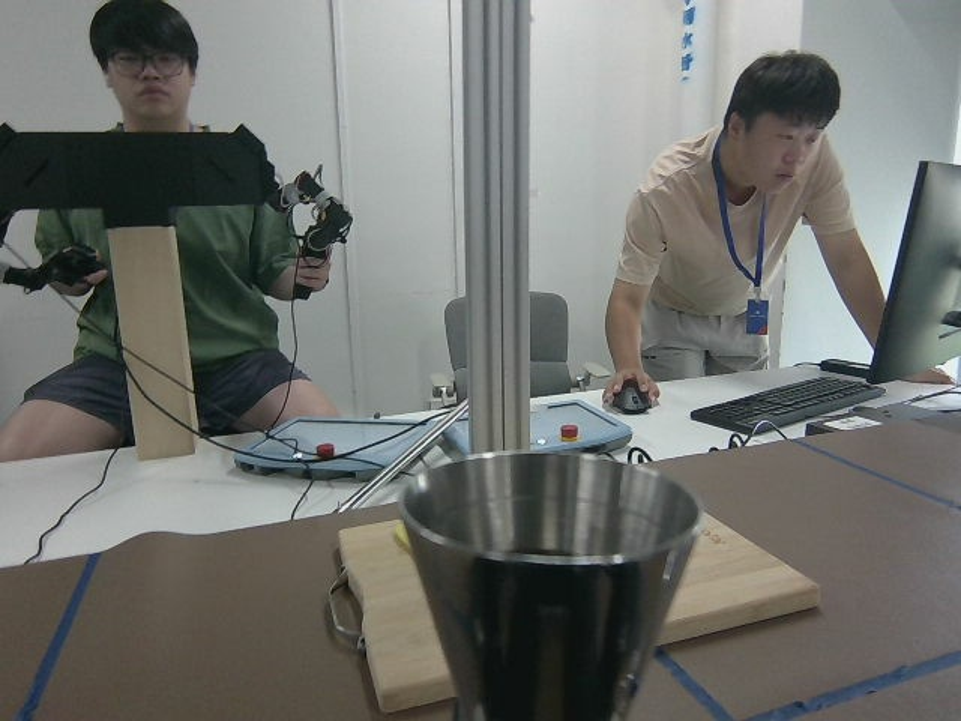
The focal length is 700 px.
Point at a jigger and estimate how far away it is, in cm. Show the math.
Location: (551, 609)
Edges: (424, 586), (676, 586)
Size in the image = 676 − 424 = 252 px
Physical size ≈ 7.1 cm
Distance = focal length × physical size / size in the image = 700 × 7.1 / 252 = 19.7 cm
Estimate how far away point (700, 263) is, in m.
1.621
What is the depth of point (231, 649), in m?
0.493
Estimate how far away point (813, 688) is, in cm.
43.2
